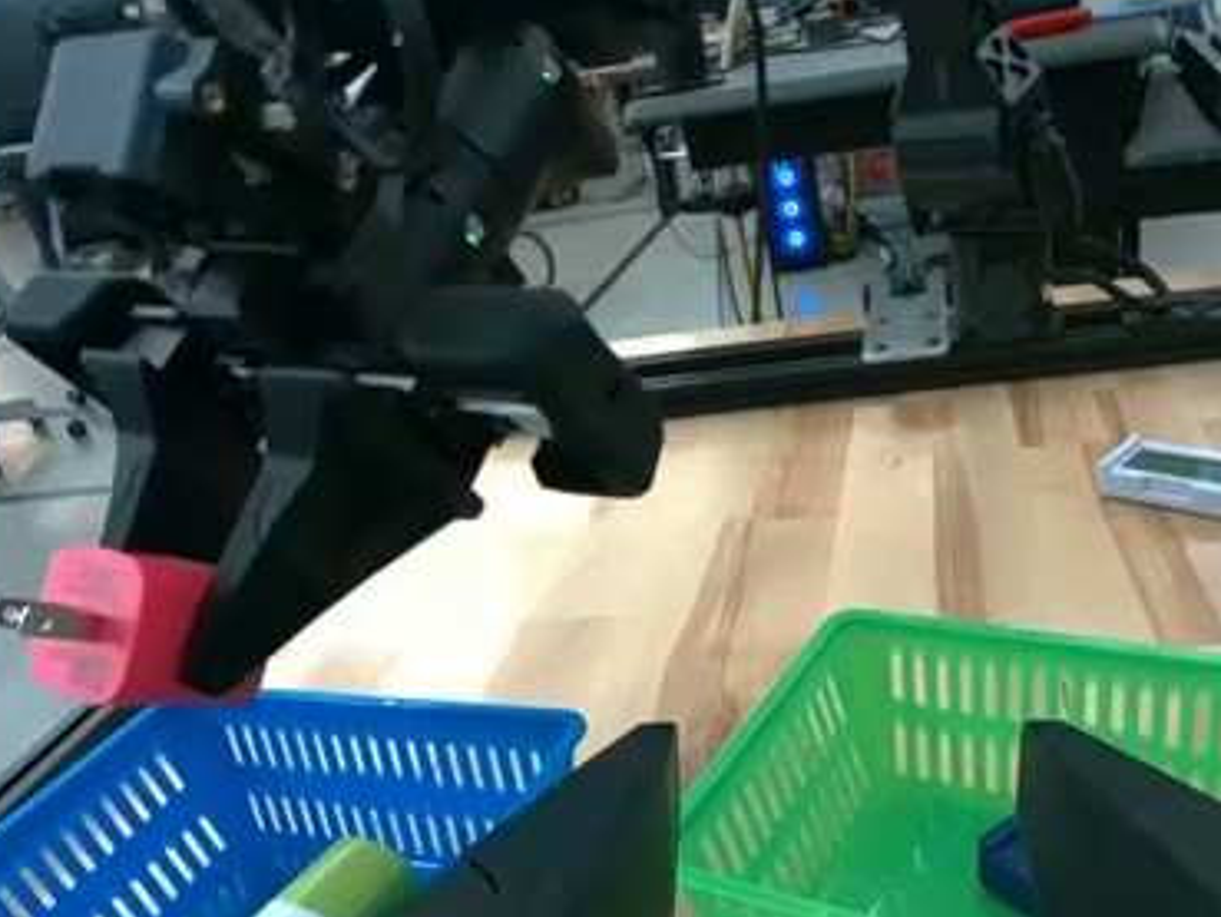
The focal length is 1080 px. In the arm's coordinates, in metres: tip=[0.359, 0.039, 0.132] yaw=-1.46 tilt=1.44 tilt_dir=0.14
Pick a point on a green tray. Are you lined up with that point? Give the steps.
Green tray: at (855, 789)
Going straight down, the gripper lands: below the picture
Error right in the picture: about -0.005 m
Error up in the picture: about 0.159 m
Picture right, in the arm's axes = (cos(yaw), sin(yaw)) = (cos(-1.46), sin(-1.46)) = (0.111, -0.994)
Picture up, in the arm's axes = (-sin(yaw), cos(yaw)) = (0.994, 0.111)
Move = error right * picture right + error up * picture up = -0.005 * (0.111, -0.994) + 0.159 * (0.994, 0.111) = (0.157, 0.023) m
Goal = tip + move = (0.359, 0.039) + (0.157, 0.023) = (0.516, 0.062) m
Length of the move = sqrt(0.157^2 + 0.023^2) = 0.159 m
Lined up (within 0.02 m)? 0.159 >= 0.02, so no
